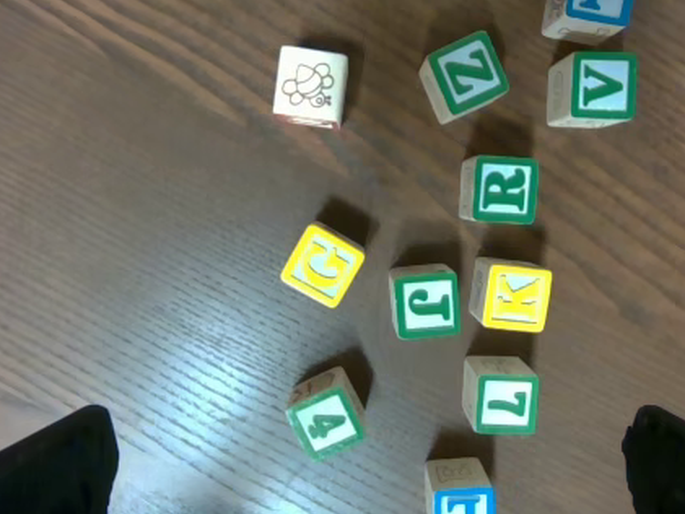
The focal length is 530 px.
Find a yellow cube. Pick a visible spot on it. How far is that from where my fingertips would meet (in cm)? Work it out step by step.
Where the fingertips would meet: pixel (361, 438), depth ≈ 9.5 cm
Yellow cube: pixel (324, 264), depth ≈ 24.6 cm
Ahead = object depth − fingertip depth = 24.6 − 9.5 = 15.1 cm
Right of the fingertips ≈ -1.9 cm
Down from the fingertips ≈ -2.8 cm
Distance = √(ahead² + right² + down²) = √(15.1² + (-1.9)² + (-2.8)²) = 15.5 cm
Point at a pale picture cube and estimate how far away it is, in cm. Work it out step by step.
Pixel: (314, 70)
Edge pixels: (306, 124), (315, 51)
Size in the image = √((315 − 306)² + (124 − 51)²) = 74 px
True size ≈ 3.2 cm
Distance from the camera = focal length × true size / size in the image = 530 × 3.2 / 74 = 22.9 cm
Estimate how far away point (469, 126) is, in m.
0.270
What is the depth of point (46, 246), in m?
0.270
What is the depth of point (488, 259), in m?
0.267
